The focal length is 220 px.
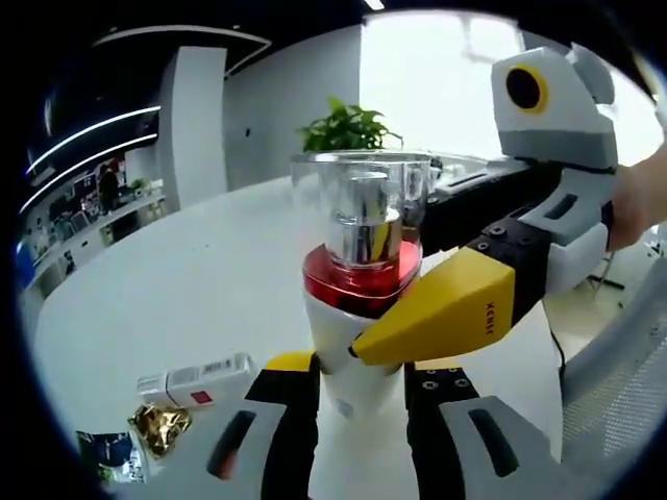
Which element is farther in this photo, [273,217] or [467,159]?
[467,159]

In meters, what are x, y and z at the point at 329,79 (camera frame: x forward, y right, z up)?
(1.806, -0.275, 1.909)

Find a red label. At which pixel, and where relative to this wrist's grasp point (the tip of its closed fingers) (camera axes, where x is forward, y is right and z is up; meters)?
(201, 397), offset (-0.011, -0.117, -0.059)

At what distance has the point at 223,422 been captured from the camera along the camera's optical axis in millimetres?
45

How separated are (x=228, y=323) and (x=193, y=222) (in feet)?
1.731

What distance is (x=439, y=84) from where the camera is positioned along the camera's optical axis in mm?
1486

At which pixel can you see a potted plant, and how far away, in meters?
[349, 127], 0.733 meters

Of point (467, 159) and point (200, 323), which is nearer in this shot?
point (200, 323)

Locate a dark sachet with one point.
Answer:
[110,458]

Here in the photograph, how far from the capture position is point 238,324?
0.213 metres

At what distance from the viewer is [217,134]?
194.3 cm

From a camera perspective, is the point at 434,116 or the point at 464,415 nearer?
the point at 464,415

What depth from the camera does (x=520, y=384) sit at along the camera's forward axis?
0.133 m

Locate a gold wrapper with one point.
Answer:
(158, 429)

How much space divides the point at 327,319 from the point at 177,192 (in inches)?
104.55

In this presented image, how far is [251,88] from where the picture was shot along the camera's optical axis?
6.956 feet

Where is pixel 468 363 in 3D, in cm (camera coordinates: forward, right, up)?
(16.8, 10.5, -9.9)

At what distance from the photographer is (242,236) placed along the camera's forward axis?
428mm

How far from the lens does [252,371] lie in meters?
0.142

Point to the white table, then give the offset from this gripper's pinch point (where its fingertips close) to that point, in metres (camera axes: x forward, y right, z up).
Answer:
(178, 292), offset (0.128, -0.266, -0.004)

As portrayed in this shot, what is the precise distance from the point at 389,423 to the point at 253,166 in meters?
3.172

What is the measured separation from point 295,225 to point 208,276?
236mm

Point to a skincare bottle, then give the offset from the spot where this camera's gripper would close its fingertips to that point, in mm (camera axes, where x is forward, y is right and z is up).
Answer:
(359, 266), offset (-56, 4, 47)
